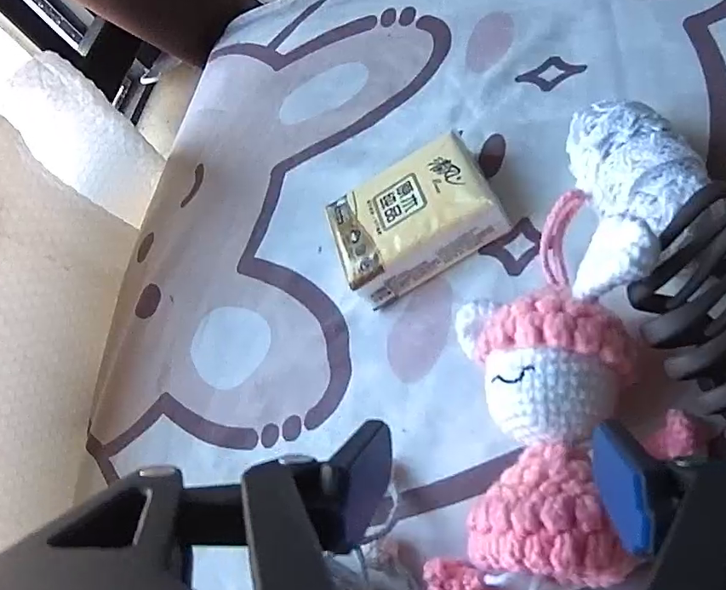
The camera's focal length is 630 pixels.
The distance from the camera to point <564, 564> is 0.16 meters.
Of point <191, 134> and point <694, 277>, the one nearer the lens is point <694, 277>.
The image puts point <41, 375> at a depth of 0.38 meters.
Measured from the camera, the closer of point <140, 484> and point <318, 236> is point <140, 484>.
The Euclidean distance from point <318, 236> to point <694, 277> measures 0.20 meters.
